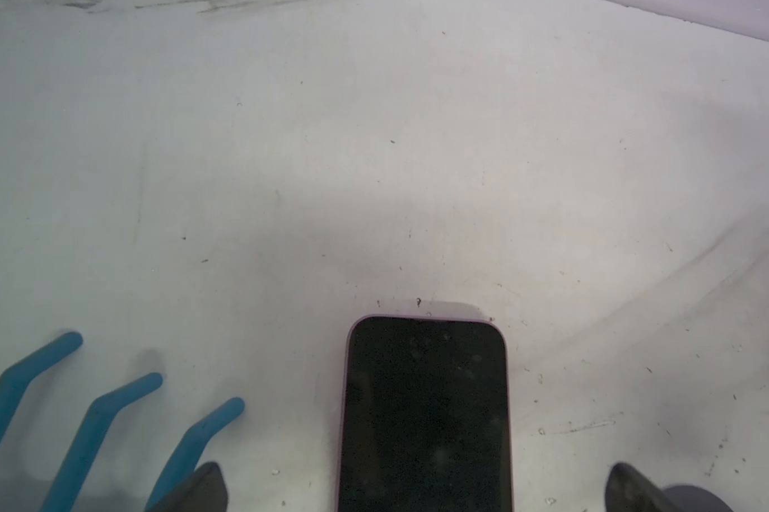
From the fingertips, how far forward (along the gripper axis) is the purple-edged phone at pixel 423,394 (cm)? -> Approx. 5.8 centimetres.
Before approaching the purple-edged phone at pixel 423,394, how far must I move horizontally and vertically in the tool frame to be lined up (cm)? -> 0.1 centimetres right, then 2.7 centimetres down.
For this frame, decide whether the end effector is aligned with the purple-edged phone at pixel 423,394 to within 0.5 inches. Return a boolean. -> False
